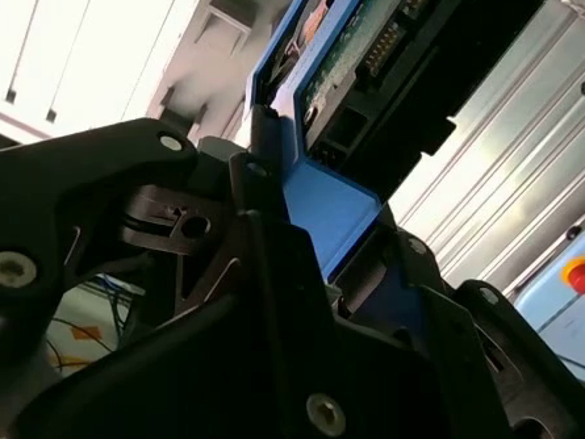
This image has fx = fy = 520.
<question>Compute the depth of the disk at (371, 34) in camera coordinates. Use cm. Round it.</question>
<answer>12 centimetres</answer>
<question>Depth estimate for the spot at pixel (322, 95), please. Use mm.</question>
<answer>142 millimetres</answer>
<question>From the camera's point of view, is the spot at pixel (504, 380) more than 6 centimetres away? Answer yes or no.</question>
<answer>Yes</answer>
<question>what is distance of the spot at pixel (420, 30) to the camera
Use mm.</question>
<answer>116 millimetres</answer>
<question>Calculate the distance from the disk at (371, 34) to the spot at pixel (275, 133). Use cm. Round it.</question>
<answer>4 centimetres</answer>
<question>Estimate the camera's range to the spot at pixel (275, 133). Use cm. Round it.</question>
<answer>15 centimetres</answer>
